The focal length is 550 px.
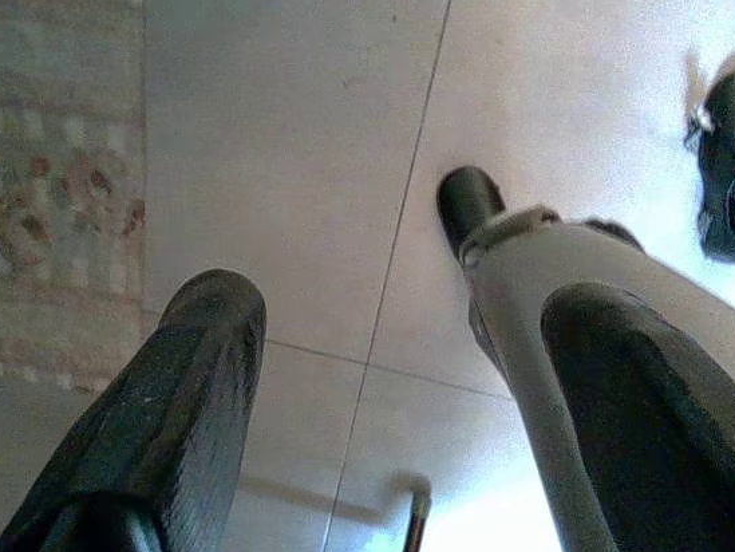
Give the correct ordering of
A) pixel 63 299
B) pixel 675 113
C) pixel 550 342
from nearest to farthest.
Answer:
1. pixel 550 342
2. pixel 675 113
3. pixel 63 299

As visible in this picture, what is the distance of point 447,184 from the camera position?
0.584m

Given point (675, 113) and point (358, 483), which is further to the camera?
point (358, 483)

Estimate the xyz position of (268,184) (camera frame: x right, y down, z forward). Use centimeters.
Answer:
(-11.2, -10.4, 61.1)

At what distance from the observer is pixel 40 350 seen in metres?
0.713

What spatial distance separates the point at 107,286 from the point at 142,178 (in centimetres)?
14.8

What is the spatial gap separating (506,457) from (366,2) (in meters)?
0.549

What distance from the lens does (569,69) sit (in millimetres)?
544

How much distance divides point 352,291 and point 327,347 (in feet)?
0.261

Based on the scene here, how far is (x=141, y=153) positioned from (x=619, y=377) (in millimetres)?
637

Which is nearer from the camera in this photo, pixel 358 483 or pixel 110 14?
pixel 110 14

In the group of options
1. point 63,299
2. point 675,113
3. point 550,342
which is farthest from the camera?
point 63,299

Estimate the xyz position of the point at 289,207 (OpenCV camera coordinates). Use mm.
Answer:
(-88, -78, 615)

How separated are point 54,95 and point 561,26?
558 millimetres

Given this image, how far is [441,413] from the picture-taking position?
0.663 meters

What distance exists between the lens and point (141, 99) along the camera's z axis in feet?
1.972

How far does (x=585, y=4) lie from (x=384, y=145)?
9.49 inches

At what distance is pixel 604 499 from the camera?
0.263 ft

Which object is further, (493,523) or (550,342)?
(493,523)

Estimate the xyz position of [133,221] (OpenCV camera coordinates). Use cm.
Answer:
(-28.1, -6.5, 64.5)

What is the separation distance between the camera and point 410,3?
542mm

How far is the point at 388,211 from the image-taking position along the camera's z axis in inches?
23.74

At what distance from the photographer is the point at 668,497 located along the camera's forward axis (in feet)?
0.218
